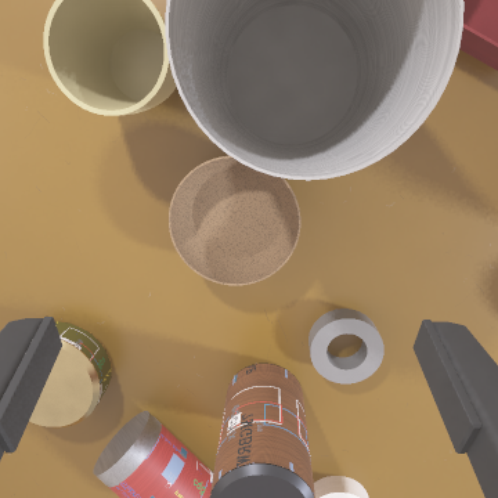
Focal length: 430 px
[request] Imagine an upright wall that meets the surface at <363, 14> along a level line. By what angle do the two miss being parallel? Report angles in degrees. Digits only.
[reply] 4
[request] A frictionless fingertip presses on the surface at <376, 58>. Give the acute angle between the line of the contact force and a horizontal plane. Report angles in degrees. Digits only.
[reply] 4
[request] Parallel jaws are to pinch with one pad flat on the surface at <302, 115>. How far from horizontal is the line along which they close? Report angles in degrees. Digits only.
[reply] 90
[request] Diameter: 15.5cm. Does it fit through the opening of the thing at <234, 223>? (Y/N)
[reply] N
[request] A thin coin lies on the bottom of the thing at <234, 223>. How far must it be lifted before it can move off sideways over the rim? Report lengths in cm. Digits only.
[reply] 3.1
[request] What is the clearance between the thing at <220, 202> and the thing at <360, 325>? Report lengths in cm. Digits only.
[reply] 6.4
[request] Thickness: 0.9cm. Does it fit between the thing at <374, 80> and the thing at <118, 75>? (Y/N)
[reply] Y
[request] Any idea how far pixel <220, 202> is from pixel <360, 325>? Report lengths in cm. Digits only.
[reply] 14.4
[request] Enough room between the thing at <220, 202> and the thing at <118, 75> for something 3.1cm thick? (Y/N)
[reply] Y
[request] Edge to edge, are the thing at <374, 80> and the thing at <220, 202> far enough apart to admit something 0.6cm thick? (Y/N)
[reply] Y
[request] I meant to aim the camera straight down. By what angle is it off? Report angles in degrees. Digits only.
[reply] 16
